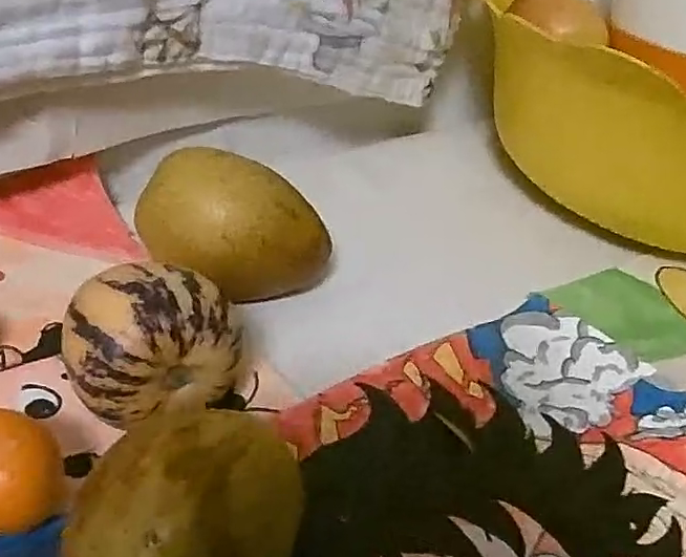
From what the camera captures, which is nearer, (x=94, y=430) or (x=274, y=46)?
(x=94, y=430)

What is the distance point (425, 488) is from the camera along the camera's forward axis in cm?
22.8

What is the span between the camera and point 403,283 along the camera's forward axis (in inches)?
12.80

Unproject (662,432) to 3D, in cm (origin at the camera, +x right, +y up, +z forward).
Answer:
(11.9, -5.2, 26.5)

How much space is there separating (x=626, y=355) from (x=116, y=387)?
0.643 ft

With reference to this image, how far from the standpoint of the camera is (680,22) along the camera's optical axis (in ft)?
1.08

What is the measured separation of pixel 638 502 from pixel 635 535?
0.048 ft

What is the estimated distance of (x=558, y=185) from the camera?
1.236 feet

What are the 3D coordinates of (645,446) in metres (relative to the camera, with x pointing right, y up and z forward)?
(0.111, -0.056, 0.261)

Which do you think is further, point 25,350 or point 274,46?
point 274,46

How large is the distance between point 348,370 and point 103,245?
11.7cm

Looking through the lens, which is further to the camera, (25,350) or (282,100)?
(282,100)

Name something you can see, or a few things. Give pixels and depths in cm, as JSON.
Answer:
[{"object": "green-brown fruit", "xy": [173, 551], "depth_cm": 14.9}]

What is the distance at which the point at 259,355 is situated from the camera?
273 mm

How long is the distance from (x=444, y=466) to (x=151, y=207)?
13.7 centimetres

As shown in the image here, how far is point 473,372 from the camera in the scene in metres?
0.28

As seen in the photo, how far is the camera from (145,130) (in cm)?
32.8

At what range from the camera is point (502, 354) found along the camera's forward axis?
292mm
